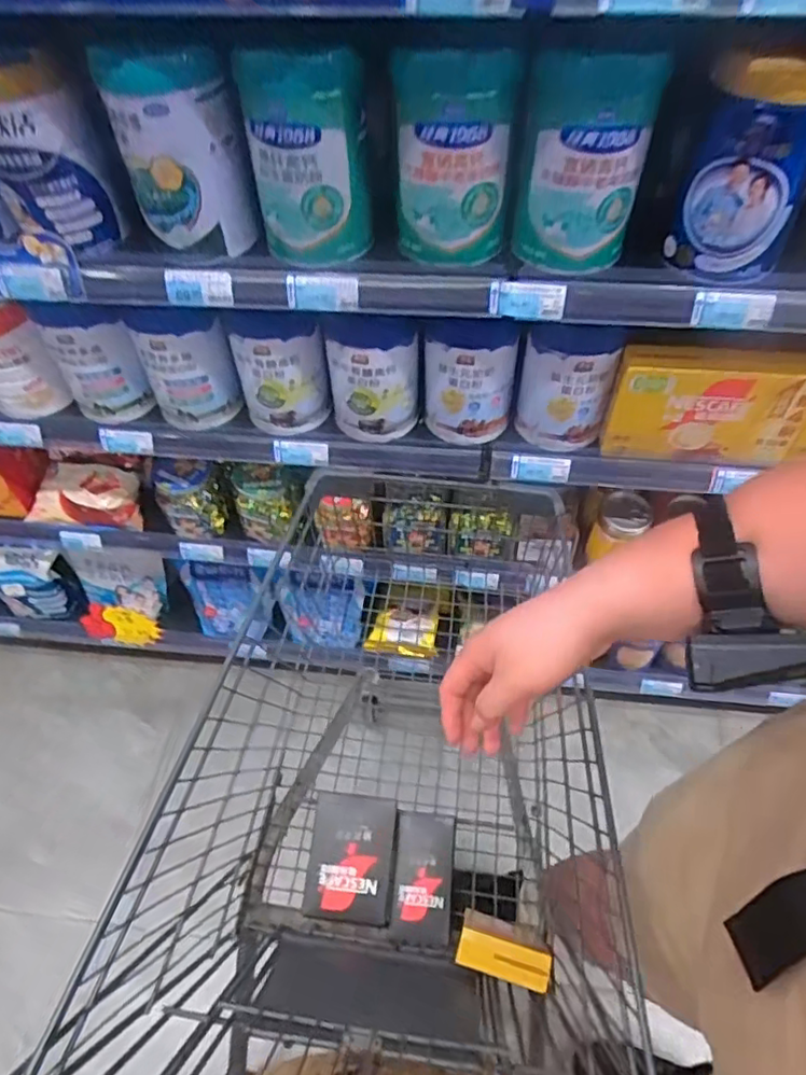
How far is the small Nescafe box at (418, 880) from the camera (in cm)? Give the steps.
Edges: (430, 814), (418, 947)
Physical size ≈ 18.2 cm
Apparent size = √((430 − 418)² + (947 − 814)²) = 134 px
Focal length ≈ 640 px
Distance = focal length × physical size / apparent size = 640 × 18.2 / 134 = 86.9 cm
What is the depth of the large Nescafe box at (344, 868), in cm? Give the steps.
Edges: (359, 795), (343, 922)
Physical size ≈ 17.2 cm
Apparent size = √((359 − 343)² + (922 − 795)²) = 128 px
Distance = focal length × physical size / apparent size = 640 × 17.2 / 128 = 86.0 cm
